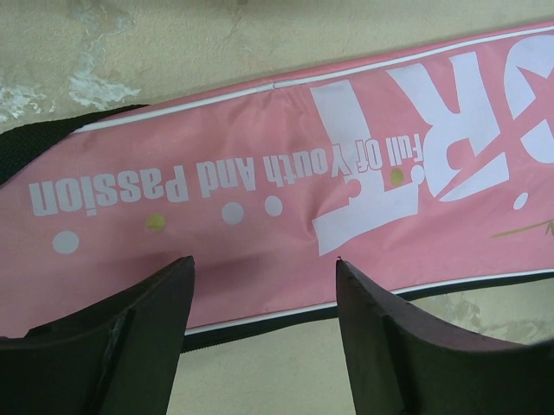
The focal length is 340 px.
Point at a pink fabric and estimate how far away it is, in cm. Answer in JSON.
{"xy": [407, 166], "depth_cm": 23.7}
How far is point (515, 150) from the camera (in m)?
0.27
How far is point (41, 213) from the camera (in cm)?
17.1
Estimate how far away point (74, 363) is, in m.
0.06
